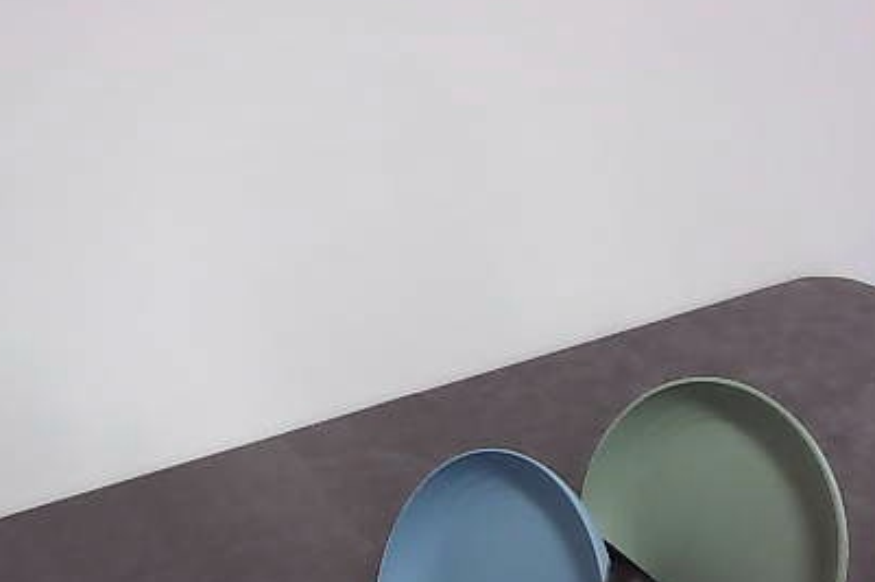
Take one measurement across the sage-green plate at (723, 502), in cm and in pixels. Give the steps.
True span ≈ 17.7 cm
Edges: (606, 432), (848, 562)
Span in pixels = √((848 − 606)² + (562 − 432)²) = 275 px
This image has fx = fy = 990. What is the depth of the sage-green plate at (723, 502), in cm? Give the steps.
Distance = focal length × true span / span in pixels = 990 × 17.7 / 275 = 63.7 cm
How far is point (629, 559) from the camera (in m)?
0.669
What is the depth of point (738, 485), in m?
0.620
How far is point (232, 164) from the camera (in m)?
0.838
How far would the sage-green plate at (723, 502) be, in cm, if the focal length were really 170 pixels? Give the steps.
Distance = focal length × true span / span in pixels = 170 × 17.7 / 275 = 10.9 cm
